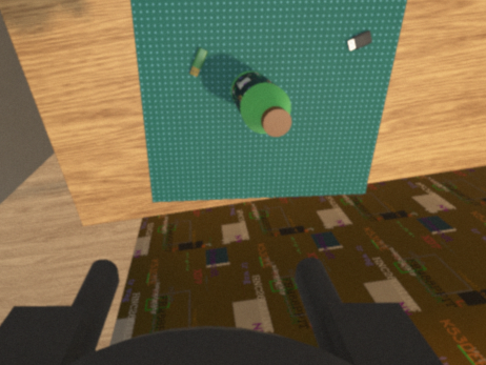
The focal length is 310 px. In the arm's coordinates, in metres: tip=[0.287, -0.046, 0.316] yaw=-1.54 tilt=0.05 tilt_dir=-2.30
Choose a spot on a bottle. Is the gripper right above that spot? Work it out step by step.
Bottle: at (262, 103)
Where the gripper would land: (196, 81)
Error right in the image: about 0.072 m
Error up in the image: about 0.000 m
Image right, in the arm's axes = (cos(yaw), sin(yaw)) = (cos(-1.54), sin(-1.54)) = (0.031, -1.000)
Image up, in the arm's axes = (-sin(yaw), cos(yaw)) = (1.000, 0.031)
Move = error right * image right + error up * image up = 0.072 * (0.031, -1.000) + 0.000 * (1.000, 0.031) = (0.002, -0.072) m
New position = tip + move = (0.287, -0.046) + (0.002, -0.072) = (0.289, -0.118) m
Distance to move = sqrt(0.002^2 + (-0.072)^2) = 0.072 m
Lined up (within 0.02 m)? 0.072 >= 0.02, so no
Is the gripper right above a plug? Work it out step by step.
Plug: at (198, 61)
Where the gripper would land: (196, 81)
Error right in the image: about 0.003 m
Error up in the image: about 0.030 m
Image right, in the arm's axes = (cos(yaw), sin(yaw)) = (cos(-1.54), sin(-1.54)) = (0.031, -1.000)
Image up, in the arm's axes = (-sin(yaw), cos(yaw)) = (1.000, 0.031)
Move = error right * image right + error up * image up = 0.003 * (0.031, -1.000) + 0.030 * (1.000, 0.031) = (0.030, -0.002) m
New position = tip + move = (0.287, -0.046) + (0.030, -0.002) = (0.317, -0.048) m
Distance to move = sqrt(0.030^2 + (-0.002)^2) = 0.030 m
Lined up (within 0.02 m)? 0.030 >= 0.02, so no
